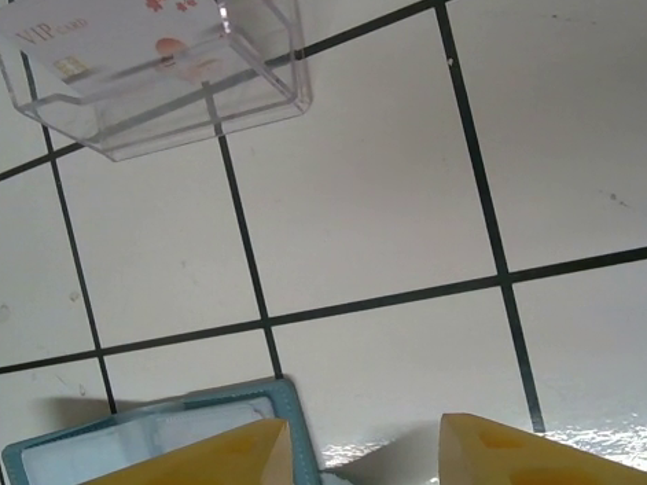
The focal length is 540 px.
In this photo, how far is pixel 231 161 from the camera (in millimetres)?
229

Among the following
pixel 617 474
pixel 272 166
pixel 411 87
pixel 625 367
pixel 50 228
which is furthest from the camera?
pixel 50 228

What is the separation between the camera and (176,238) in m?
0.246

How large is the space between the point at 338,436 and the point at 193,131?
14.1 centimetres

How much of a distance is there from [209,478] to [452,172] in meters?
0.145

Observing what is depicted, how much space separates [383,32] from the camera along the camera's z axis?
196mm

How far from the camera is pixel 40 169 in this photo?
0.279m

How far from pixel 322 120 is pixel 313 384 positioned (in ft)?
0.348

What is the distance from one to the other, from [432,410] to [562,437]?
0.152 ft

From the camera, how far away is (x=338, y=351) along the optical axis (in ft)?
0.710

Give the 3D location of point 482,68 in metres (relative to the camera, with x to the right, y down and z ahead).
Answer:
(0.054, -0.059, 0.182)

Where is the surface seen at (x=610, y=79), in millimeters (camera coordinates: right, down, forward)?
(91, -52, 166)

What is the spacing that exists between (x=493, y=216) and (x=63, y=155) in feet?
0.679

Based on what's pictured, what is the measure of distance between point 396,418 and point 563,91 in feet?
0.435

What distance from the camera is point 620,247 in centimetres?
16.9

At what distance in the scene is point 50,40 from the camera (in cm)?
21.0

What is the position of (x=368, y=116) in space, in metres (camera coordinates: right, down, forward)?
(0.017, -0.047, 0.201)

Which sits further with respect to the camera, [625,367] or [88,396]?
[88,396]

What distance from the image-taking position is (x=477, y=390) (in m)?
0.194

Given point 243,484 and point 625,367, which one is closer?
point 243,484

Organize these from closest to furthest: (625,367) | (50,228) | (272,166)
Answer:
1. (625,367)
2. (272,166)
3. (50,228)

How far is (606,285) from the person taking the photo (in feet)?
0.564

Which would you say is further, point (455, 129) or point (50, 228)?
point (50, 228)
